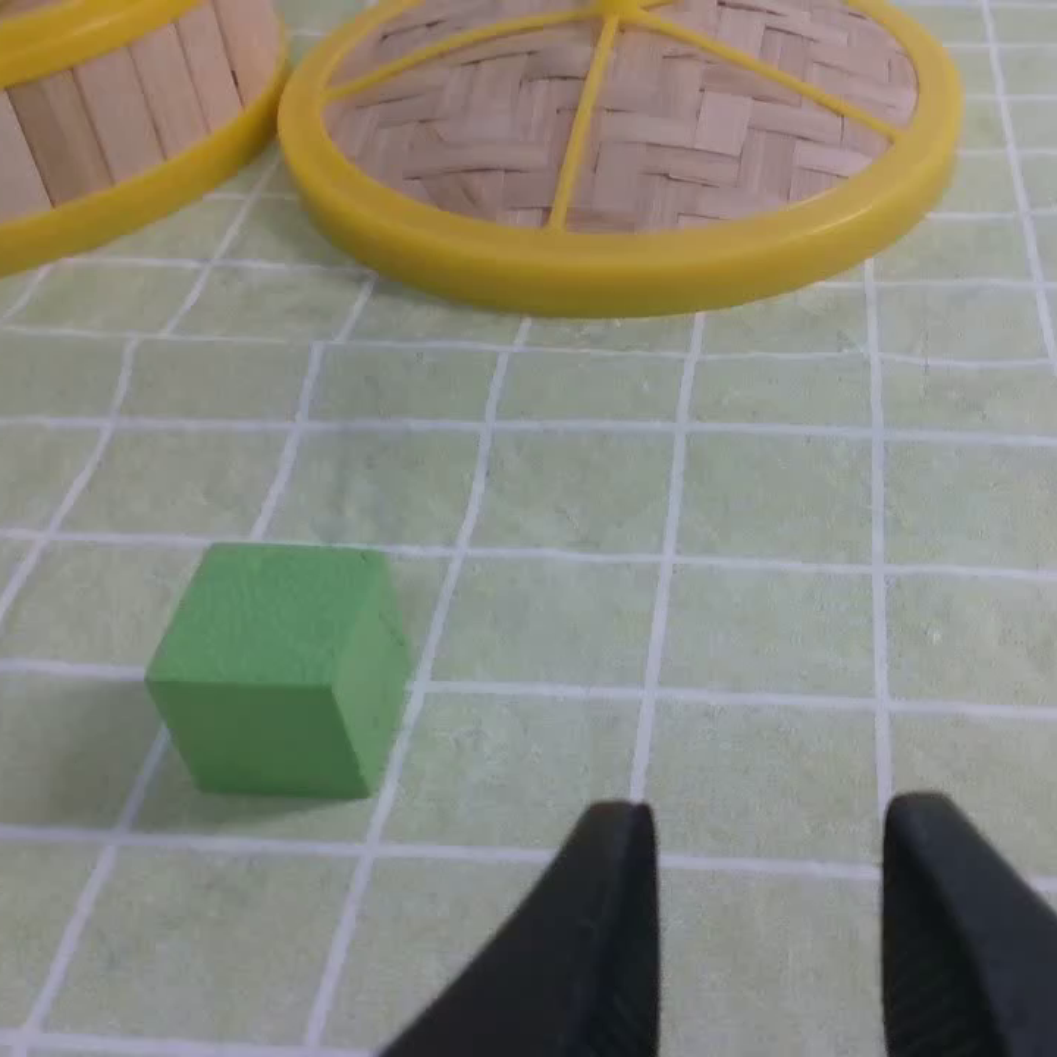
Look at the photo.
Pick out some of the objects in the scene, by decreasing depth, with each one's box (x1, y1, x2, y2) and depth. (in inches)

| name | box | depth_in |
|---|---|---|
| yellow woven basket lid | [280, 0, 962, 316] | 15.0 |
| green cube | [145, 545, 410, 799] | 9.3 |

